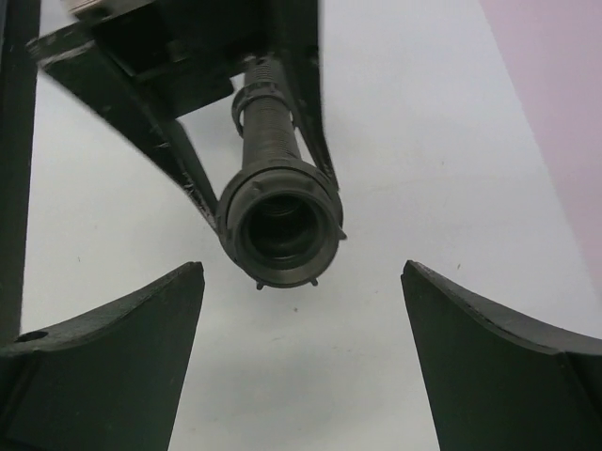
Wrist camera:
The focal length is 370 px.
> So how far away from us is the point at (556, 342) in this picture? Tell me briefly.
Roughly 7.1 centimeters.
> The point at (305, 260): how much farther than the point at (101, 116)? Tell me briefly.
3.9 centimeters behind.
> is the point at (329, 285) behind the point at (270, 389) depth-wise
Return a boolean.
true
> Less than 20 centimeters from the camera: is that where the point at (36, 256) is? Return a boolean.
false
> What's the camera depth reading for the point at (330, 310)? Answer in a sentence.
Its depth is about 39.8 centimeters.
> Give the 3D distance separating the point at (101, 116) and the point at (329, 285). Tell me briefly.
Straight line: 29.9 centimeters.
